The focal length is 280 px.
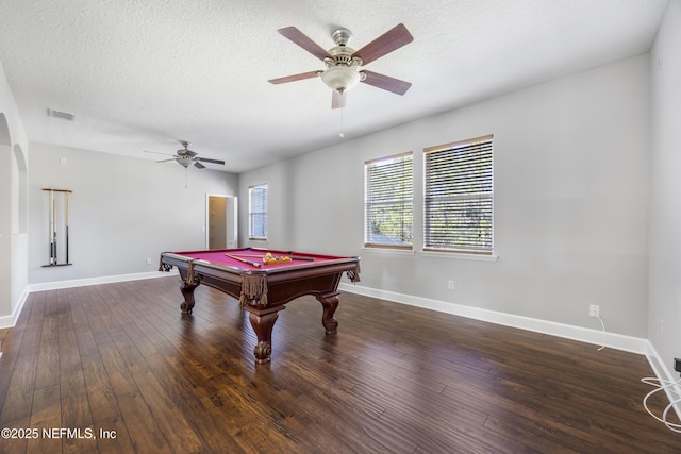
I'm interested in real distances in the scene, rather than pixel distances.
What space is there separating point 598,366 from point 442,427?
1696 millimetres

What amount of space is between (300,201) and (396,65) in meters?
3.81

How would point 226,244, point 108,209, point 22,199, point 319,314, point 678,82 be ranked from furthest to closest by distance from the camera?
point 226,244 > point 108,209 > point 22,199 > point 319,314 > point 678,82

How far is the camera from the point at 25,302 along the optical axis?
14.2ft

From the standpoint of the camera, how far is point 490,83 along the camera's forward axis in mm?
3086

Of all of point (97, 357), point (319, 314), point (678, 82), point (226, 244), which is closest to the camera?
point (678, 82)

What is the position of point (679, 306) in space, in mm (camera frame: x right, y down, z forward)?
(2205, 519, 1854)

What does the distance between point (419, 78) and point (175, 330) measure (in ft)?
12.5

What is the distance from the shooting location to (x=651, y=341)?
2.44 m

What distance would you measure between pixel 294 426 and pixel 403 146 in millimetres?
3801

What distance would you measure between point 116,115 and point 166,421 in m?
4.10

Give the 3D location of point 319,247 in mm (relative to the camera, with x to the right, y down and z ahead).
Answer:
(-414, 403, 5680)

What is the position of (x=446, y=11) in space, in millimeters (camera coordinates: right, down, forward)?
(766, -1562, 2061)

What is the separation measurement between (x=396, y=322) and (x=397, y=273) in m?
1.08

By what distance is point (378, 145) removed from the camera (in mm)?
4695

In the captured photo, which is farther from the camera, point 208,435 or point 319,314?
point 319,314

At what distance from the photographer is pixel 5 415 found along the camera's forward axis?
1730 mm

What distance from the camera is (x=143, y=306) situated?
13.6 feet

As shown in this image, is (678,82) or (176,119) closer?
(678,82)

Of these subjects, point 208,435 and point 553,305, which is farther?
point 553,305

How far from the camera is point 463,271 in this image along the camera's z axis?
3676mm

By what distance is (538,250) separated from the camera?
3119 mm

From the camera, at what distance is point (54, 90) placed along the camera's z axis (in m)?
3.23
